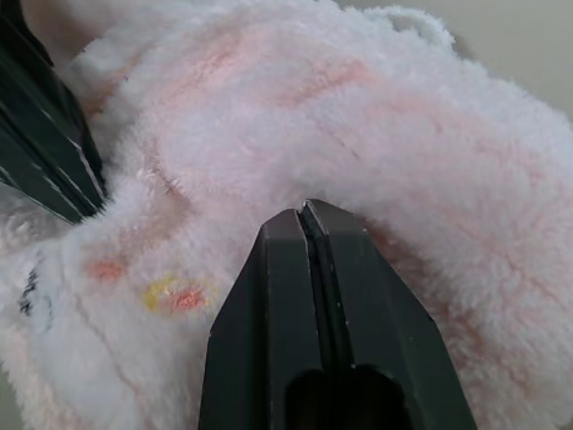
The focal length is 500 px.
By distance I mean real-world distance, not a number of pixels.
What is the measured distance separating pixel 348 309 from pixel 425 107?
0.050 m

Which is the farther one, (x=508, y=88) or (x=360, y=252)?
(x=508, y=88)

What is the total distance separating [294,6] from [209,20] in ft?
0.072

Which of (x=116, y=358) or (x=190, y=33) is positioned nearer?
(x=116, y=358)

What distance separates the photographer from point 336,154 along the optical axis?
3.81 inches

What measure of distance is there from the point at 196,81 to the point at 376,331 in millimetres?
78

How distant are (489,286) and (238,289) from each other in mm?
40

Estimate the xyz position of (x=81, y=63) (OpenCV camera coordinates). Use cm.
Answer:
(-5.6, -4.1, 13.0)

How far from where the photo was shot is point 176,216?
0.103 m

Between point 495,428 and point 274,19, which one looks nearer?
point 495,428

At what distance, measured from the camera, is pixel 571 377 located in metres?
0.076

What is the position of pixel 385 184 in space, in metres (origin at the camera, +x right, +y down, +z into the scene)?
(0.018, -0.006, 0.092)

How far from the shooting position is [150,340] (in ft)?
0.274

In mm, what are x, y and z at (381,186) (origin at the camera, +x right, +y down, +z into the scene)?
(17, -5, 92)

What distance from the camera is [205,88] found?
0.377ft

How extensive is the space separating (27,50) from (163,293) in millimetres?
72

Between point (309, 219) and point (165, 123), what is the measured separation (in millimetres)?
49

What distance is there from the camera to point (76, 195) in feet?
0.345

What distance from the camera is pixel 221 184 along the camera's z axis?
10.3 centimetres

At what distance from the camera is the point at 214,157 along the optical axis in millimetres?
106

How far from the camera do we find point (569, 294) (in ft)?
0.256
